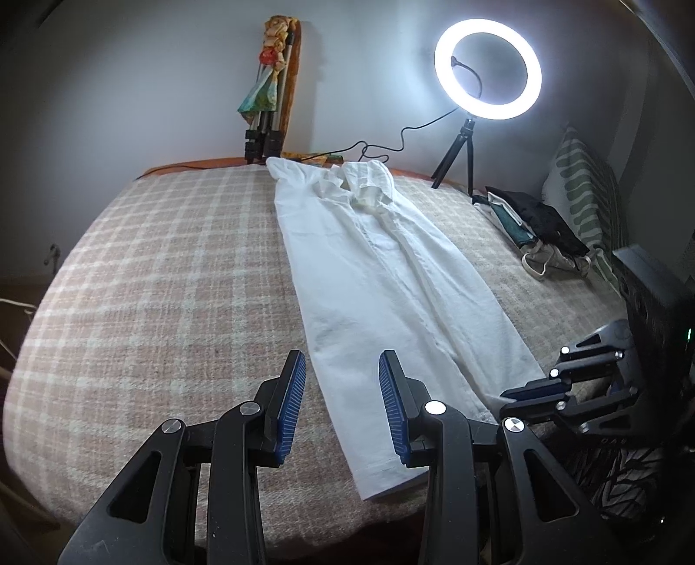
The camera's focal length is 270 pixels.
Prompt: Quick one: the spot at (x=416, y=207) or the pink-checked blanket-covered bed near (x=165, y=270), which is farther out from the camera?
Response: I think the spot at (x=416, y=207).

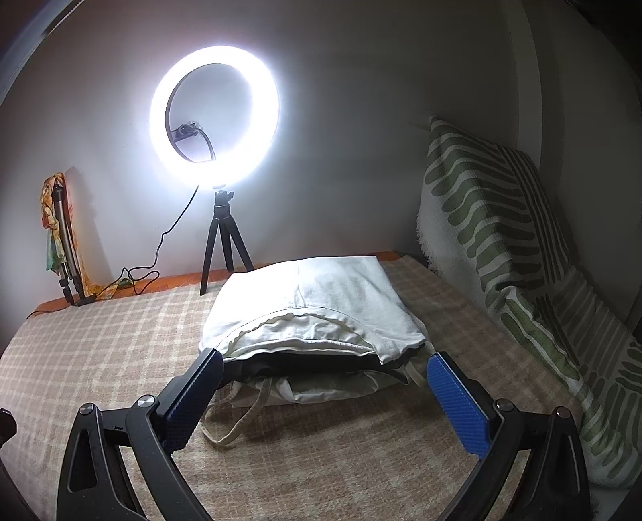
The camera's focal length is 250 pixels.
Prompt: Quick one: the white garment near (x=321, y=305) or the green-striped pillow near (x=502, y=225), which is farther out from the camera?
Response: I think the green-striped pillow.

